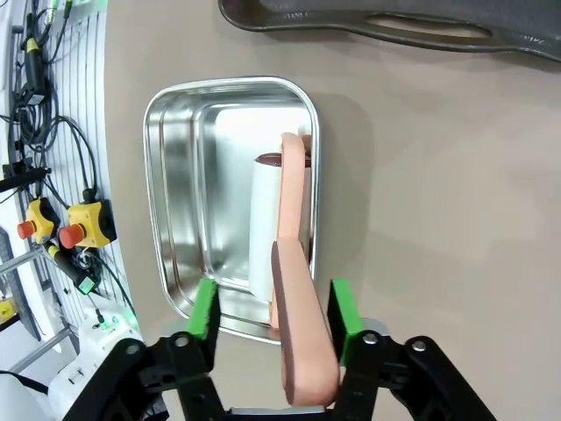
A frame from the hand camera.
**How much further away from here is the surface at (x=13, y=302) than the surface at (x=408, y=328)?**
578 mm

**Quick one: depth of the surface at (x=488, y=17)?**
153 mm

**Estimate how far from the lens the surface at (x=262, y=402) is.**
335 mm

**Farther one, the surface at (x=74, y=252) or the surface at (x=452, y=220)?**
The surface at (x=74, y=252)

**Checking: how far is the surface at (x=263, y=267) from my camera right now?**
214 mm

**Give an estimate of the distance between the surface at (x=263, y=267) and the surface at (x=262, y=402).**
223 mm

